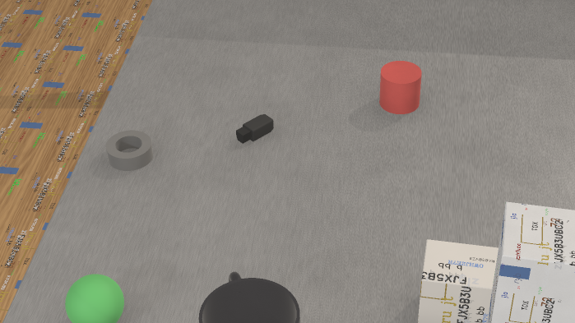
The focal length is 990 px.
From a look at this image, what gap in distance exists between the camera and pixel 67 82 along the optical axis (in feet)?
9.233

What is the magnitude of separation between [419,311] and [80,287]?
1.074 feet

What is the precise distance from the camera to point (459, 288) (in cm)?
92.4

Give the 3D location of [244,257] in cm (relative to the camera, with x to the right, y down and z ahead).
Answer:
(-4.6, 10.3, 106.1)

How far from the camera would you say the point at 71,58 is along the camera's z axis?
2.908 m

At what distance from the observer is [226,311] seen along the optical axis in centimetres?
92.6

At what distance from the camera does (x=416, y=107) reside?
4.122 feet

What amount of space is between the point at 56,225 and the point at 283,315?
12.63 inches

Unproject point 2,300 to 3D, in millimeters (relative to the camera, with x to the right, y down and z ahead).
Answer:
(-621, 303, 2175)

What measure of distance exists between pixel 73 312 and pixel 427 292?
1.108ft

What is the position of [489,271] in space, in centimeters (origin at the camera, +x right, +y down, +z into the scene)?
(19.0, 10.4, 93.3)

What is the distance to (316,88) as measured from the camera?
1.299 metres

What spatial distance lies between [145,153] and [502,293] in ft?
1.968

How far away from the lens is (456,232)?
1.083 meters

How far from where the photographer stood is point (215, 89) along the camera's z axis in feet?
4.272

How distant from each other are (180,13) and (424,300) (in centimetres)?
68.0

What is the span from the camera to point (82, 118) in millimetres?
2681
